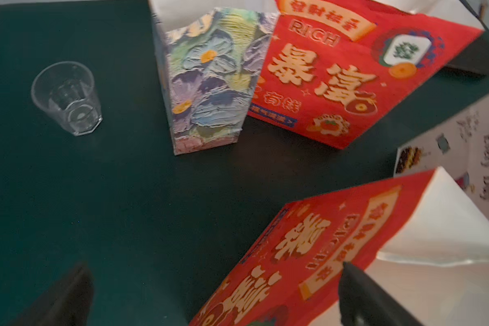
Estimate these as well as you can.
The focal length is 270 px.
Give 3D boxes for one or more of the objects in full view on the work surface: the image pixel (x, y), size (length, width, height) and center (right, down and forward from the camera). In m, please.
- floral paper gift bag: [210, 68], [0.106, 0.033, 0.254], [-0.048, -0.070, 0.345] m
- clear plastic cup: [65, 91], [0.086, 0.084, 0.085], [-0.269, -0.090, 0.398] m

